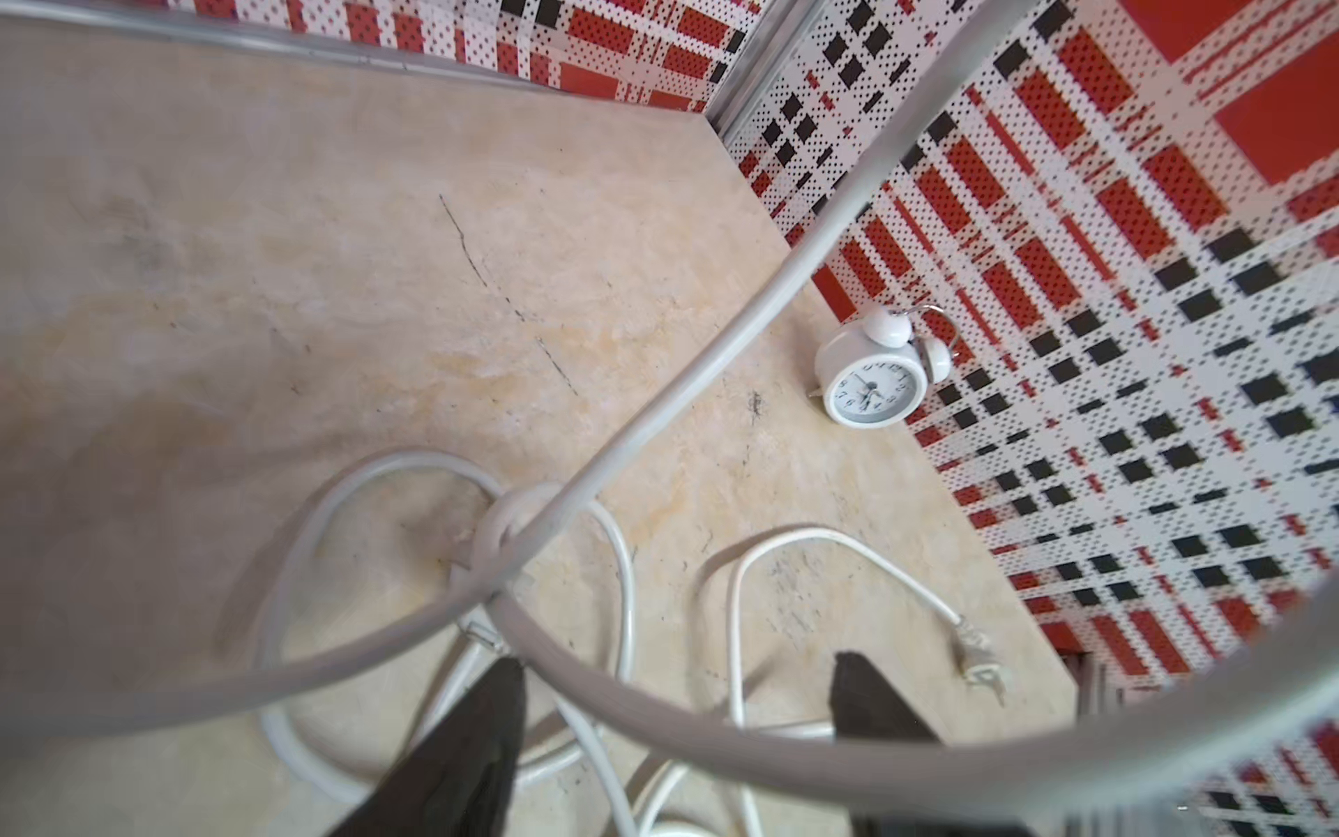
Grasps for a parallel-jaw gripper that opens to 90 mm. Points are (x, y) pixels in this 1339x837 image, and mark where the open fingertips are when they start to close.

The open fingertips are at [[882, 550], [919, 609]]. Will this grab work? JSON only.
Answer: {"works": false, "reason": "slips"}

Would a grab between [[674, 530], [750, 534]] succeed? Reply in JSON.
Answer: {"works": false, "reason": "misses"}

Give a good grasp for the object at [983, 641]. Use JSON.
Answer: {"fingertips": [[897, 607], [905, 553]]}

